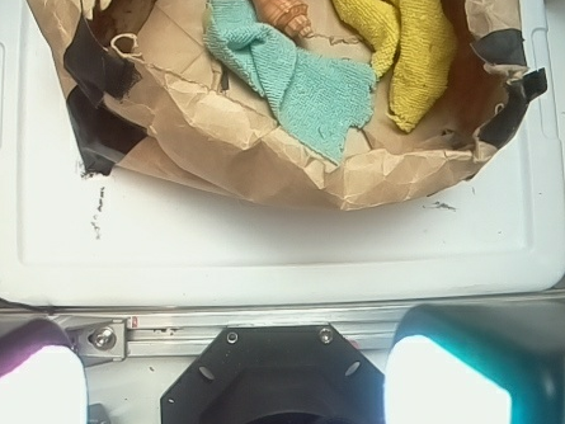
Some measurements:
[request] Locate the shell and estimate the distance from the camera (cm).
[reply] (276, 1), 28 centimeters
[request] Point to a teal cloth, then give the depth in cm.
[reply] (300, 78), 30 centimeters
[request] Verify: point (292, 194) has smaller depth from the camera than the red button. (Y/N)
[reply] Not found.
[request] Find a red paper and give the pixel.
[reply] Not in this picture.
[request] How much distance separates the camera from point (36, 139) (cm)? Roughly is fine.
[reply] 29 centimeters.
